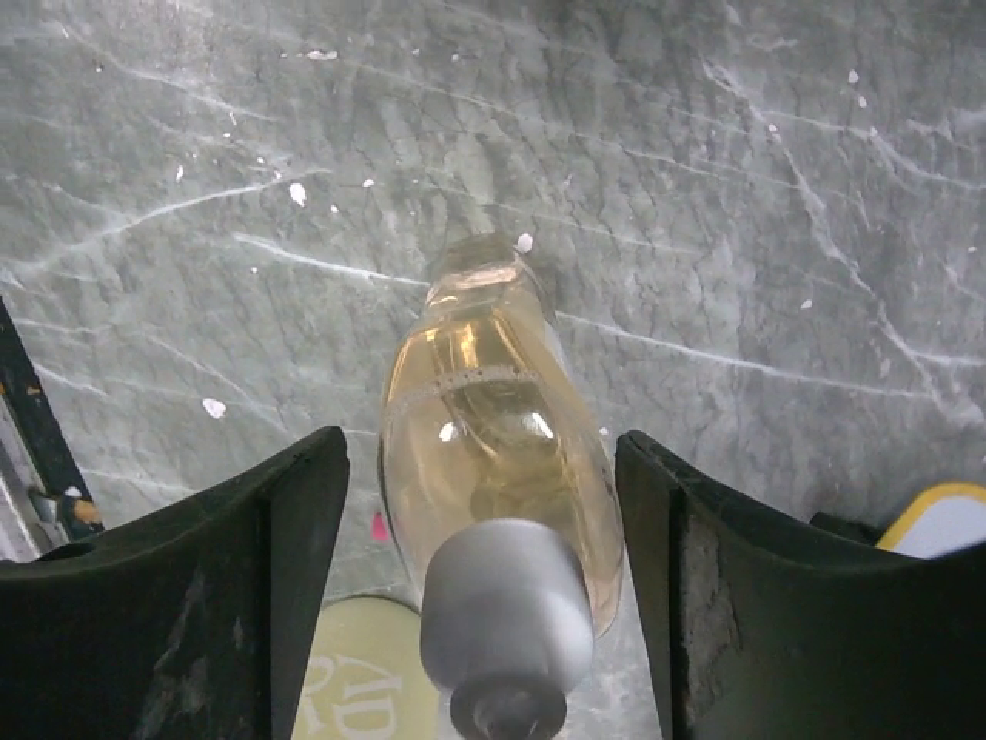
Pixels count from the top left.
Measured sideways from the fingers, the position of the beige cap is 57 millimetres left.
